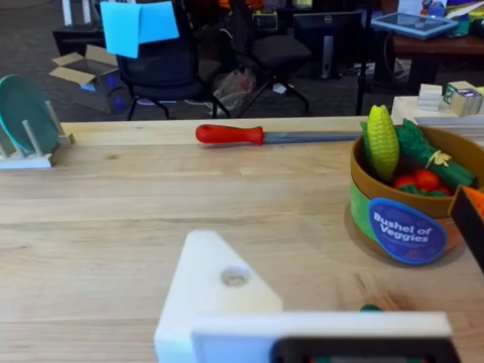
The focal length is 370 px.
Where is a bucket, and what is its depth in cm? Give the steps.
Pixel: (468, 154)
Opposite edges: (351, 184), (451, 248)
Apparent span = √((451 - 351)² + (248 - 184)²) = 119 px
Actual span ≈ 11.6 cm
Depth = focal length × actual span / apparent span = 370 × 11.6 / 119 = 36.1 cm
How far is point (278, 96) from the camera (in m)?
2.87
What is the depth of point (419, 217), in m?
0.33
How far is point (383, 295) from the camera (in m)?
0.35
